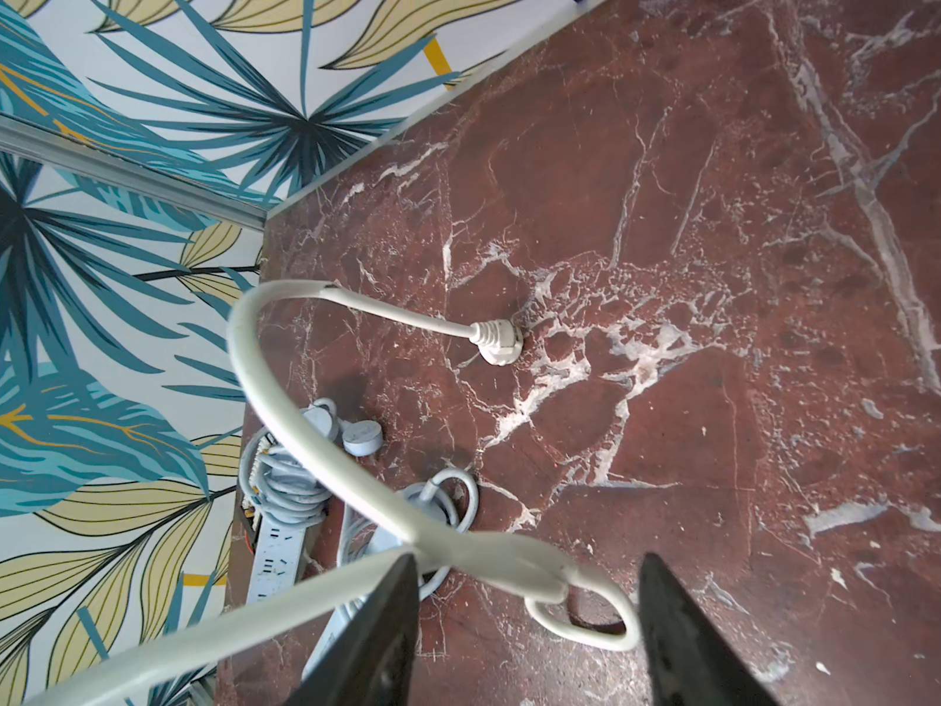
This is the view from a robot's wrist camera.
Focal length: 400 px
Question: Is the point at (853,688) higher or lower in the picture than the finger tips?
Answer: The point at (853,688) is lower in the picture.

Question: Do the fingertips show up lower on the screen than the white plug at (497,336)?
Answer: Yes.

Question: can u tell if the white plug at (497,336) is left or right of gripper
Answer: Relative to my fingers, the white plug at (497,336) is on my left.

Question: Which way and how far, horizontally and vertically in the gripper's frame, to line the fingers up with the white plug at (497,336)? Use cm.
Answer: The in-plane displacement from the gripper axis to the white plug at (497,336) amounts to 2 centimetres to the left and 4 centimetres down.

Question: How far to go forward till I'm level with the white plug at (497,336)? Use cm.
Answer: The approach-axis offset between the TCP and the white plug at (497,336) is 21 centimetres.

